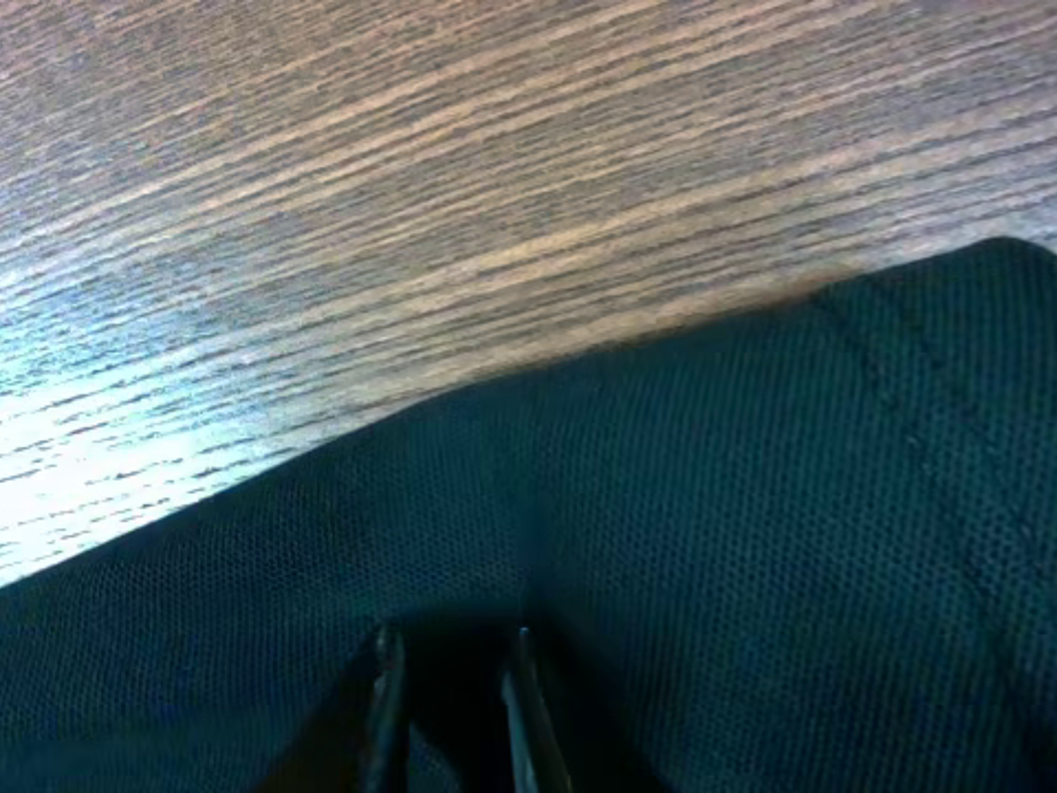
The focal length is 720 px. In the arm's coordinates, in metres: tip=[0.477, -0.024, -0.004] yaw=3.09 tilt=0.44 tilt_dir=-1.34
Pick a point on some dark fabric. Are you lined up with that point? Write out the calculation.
Dark fabric: at (824, 503)
Where the gripper would land: (471, 657)
Gap right in the image: about 0.042 m
Gap up in the image: about 0.023 m
Image right, in the arm's axes = (cos(yaw), sin(yaw)) = (cos(3.09), sin(3.09)) = (-0.999, 0.052)
Image up, in the arm's axes = (-sin(yaw), cos(yaw)) = (-0.052, -0.999)
Move = gap right * image right + gap up * image up = 0.042 * (-0.999, 0.052) + 0.023 * (-0.052, -0.999) = (-0.043, -0.021) m
Target = tip + move = (0.477, -0.024) + (-0.043, -0.021) = (0.434, -0.045) m
Length of the move = sqrt((-0.043)^2 + (-0.021)^2) = 0.048 m
Lined up (within 0.02 m)? 0.048 >= 0.02, so no
